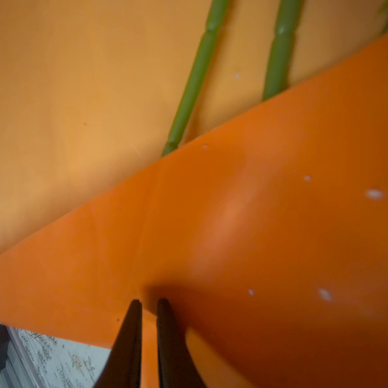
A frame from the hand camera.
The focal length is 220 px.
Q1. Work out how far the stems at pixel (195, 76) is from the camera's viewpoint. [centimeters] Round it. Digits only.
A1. 7

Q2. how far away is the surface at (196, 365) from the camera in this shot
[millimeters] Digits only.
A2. 94

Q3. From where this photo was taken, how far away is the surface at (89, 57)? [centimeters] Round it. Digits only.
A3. 8

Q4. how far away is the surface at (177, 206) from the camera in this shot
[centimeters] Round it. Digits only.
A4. 9

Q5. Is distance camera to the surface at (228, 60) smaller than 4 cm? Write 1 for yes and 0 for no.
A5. 0

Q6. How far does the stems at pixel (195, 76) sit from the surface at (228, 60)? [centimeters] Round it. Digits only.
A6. 1

